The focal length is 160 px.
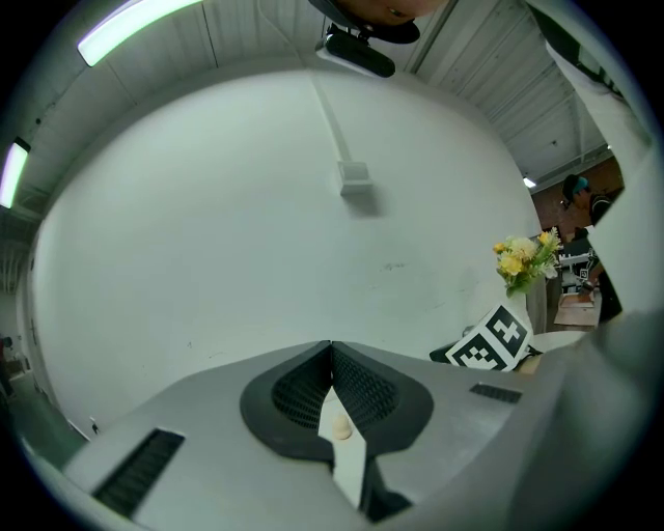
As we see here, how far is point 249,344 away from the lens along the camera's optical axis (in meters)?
0.331

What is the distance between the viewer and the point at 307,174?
402mm

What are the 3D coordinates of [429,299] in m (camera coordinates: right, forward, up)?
(0.291, 0.417, -0.101)

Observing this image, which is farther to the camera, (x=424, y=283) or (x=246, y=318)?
(x=424, y=283)

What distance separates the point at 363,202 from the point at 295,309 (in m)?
0.337

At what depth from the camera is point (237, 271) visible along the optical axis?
0.347 metres

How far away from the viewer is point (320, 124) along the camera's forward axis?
17.00 inches

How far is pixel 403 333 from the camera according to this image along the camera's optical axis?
39.3cm

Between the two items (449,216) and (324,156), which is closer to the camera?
(324,156)

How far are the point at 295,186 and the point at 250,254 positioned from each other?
0.708ft

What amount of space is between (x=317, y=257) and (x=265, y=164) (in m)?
0.316

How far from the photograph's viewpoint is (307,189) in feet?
1.301

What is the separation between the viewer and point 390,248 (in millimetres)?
414

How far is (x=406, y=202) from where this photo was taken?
1.449 ft

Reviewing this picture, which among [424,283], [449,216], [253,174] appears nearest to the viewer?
[253,174]

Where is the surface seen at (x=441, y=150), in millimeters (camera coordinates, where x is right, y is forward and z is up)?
(488, 517, 509)

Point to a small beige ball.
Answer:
[338,428]

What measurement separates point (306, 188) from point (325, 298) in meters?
0.294
